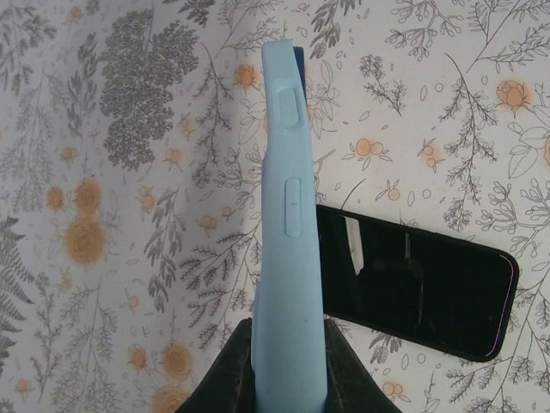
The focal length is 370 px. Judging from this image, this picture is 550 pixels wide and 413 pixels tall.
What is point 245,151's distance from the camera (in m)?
0.310

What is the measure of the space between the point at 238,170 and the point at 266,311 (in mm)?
246

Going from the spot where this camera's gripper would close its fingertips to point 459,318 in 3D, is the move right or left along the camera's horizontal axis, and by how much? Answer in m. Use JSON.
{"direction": "right", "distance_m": 0.120}

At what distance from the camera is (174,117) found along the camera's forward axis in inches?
13.08

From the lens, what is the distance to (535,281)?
242 mm

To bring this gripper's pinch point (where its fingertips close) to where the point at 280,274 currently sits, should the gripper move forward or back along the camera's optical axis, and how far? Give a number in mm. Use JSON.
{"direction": "back", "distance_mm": 21}

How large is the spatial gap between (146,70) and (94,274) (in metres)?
0.194

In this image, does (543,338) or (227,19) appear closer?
(543,338)

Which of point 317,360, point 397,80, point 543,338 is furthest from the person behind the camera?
point 397,80

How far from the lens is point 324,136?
29.2 centimetres

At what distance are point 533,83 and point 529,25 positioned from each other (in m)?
0.043

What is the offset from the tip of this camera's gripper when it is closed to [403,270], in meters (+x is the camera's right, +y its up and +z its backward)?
(0.087, -0.011, -0.164)

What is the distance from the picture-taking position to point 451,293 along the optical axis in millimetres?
248

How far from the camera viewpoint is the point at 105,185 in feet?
1.142

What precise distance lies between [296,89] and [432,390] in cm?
23.8

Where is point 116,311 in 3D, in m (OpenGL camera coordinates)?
(-0.142, -0.094, -0.333)

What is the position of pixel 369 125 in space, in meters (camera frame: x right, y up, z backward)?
(0.072, 0.062, -0.282)

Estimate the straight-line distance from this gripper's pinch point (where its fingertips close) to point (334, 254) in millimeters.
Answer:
184

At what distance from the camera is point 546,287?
0.789ft

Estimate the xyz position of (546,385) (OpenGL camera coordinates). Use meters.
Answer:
(0.176, -0.116, -0.236)

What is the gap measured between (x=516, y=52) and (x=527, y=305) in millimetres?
175

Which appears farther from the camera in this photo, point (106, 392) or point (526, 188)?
point (106, 392)

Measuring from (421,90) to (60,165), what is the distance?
335 millimetres

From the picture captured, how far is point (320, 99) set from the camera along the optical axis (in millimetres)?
295

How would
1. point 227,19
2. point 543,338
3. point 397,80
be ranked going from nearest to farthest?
point 543,338
point 397,80
point 227,19

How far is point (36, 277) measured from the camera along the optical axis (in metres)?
0.362

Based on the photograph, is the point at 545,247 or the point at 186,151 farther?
the point at 186,151
